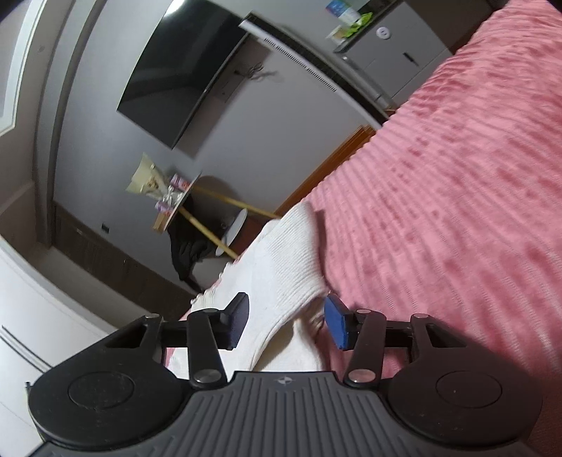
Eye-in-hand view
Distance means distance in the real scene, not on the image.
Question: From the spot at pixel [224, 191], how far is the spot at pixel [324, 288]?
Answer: about 73.0 inches

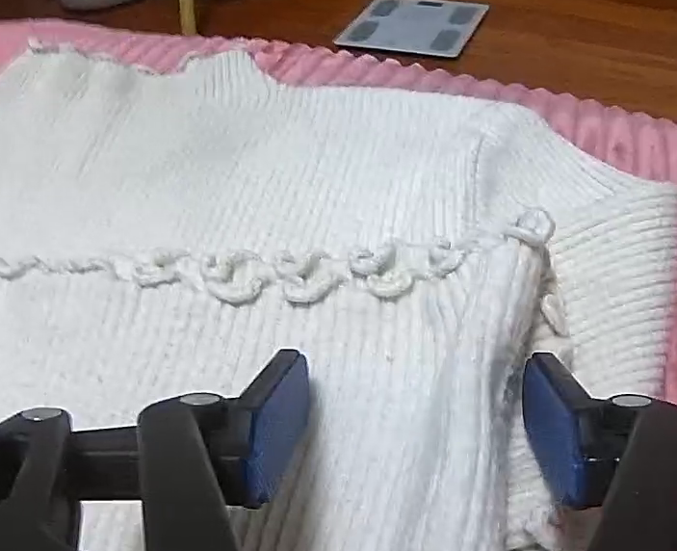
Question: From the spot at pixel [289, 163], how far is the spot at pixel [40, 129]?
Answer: about 4.7 inches

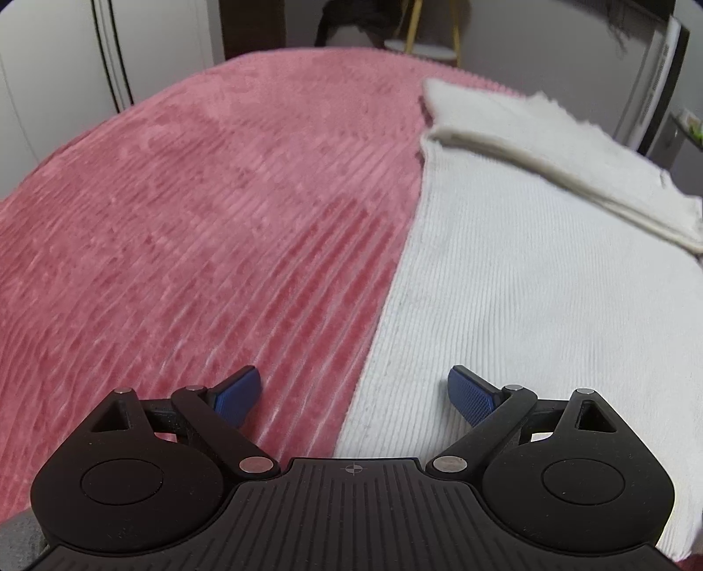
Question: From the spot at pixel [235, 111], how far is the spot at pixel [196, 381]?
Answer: about 13.3 inches

